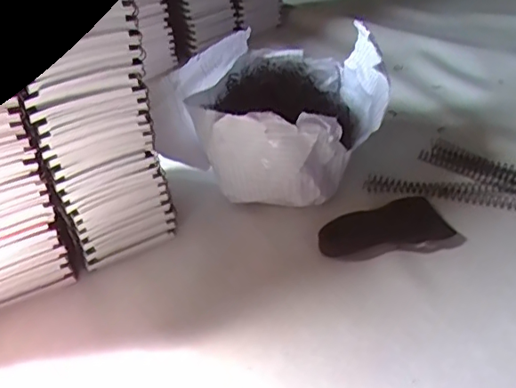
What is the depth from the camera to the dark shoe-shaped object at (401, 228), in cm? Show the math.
Edge pixels: (319, 250), (460, 234)
Physical span across the line of sight ≈ 13.3 cm
Apparent span = sqrt((460 - 319)^2 + (250 - 234)^2) = 142 px
Focal length ≈ 540 px
Depth = focal length * physical span / apparent span = 540 * 13.3 / 142 = 50.6 cm
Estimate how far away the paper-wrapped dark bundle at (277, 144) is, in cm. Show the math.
Edge pixels: (151, 110), (386, 110)
Physical span across the line of sight ≈ 26.1 cm
Apparent span = 386 - 151 = 235 px
Depth = focal length * physical span / apparent span = 540 * 26.1 / 235 = 60.0 cm
